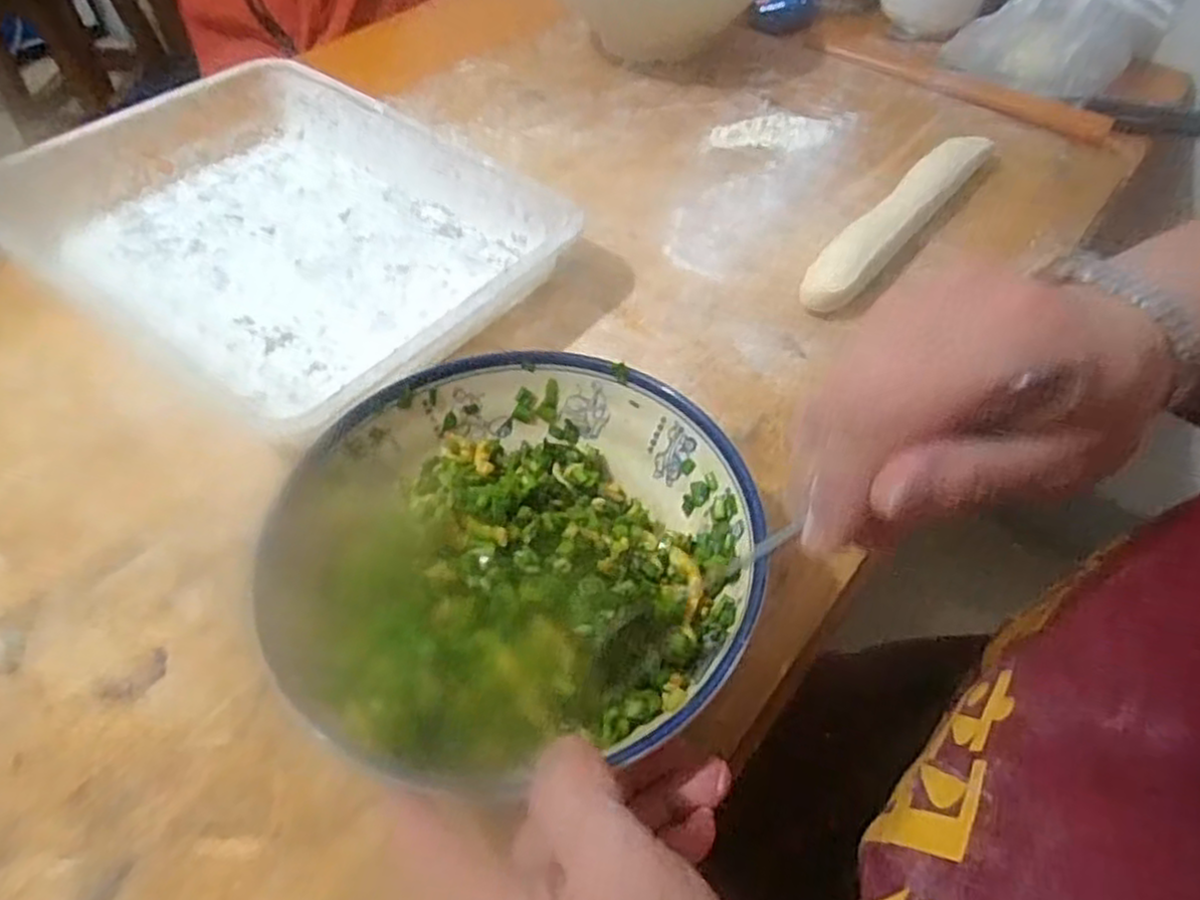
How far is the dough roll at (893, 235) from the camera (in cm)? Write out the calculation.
Endpoints: (805, 310), (980, 136)
Physical span ≈ 16.9 cm
Span in pixels = √((980 - 805)² + (310 - 136)²) = 247 px
Focal length ≈ 750 px
Distance from the camera = focal length × physical span / span in pixels = 750 × 16.9 / 247 = 51.3 cm
